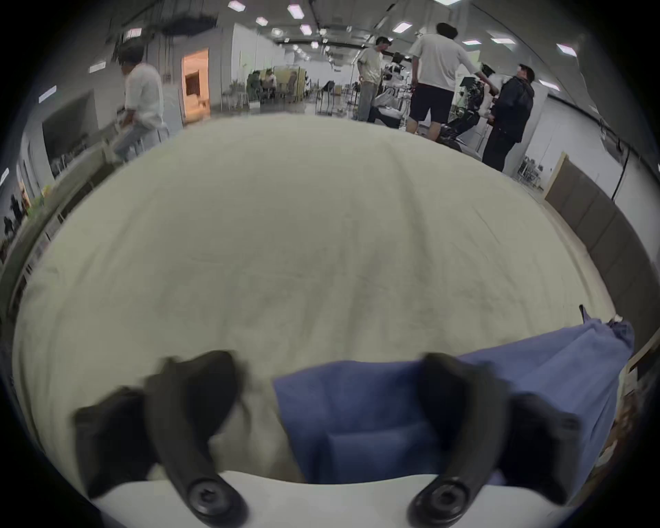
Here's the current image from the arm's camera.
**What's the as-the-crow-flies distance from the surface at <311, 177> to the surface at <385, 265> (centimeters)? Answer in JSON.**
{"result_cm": 16.0}

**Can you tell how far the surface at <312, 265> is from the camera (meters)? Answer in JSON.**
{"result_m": 0.146}

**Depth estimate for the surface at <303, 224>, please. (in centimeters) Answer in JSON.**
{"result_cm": 17.6}

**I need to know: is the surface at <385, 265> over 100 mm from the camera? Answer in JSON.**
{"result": true}

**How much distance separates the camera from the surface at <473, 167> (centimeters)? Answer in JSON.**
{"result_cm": 46.1}

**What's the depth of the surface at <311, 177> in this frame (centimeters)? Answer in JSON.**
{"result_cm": 23.9}

